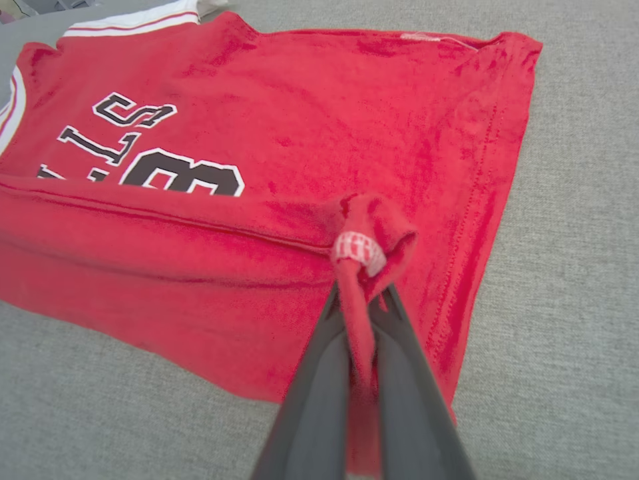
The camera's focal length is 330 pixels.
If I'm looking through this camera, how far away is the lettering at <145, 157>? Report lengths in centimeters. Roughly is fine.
About 22 cm
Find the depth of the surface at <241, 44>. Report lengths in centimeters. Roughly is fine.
About 25 cm
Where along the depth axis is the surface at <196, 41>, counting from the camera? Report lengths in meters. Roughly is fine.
About 0.25 m
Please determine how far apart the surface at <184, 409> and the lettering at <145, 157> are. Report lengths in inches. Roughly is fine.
About 6 in
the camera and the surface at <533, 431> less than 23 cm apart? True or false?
True
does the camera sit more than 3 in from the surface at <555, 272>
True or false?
True
